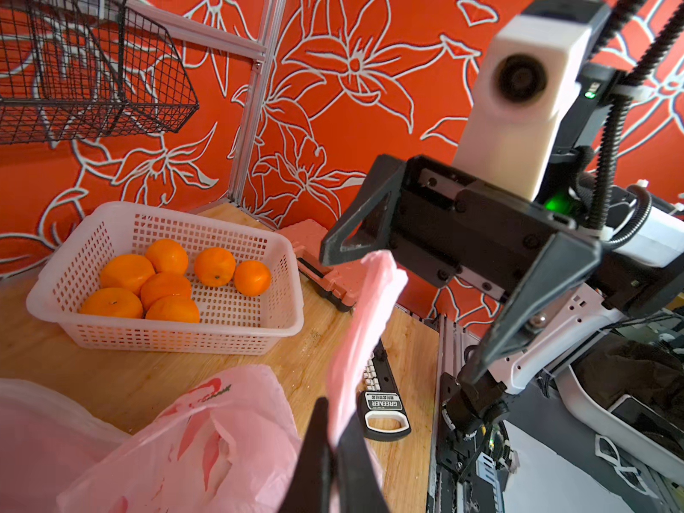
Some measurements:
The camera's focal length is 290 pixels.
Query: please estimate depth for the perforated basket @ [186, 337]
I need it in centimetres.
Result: about 42.3 cm
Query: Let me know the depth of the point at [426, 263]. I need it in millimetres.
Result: about 202 mm
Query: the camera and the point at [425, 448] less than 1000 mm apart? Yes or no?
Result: yes
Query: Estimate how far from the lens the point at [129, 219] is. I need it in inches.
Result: about 20.6 in
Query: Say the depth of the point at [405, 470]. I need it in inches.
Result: about 18.5 in
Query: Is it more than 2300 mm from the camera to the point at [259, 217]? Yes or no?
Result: no
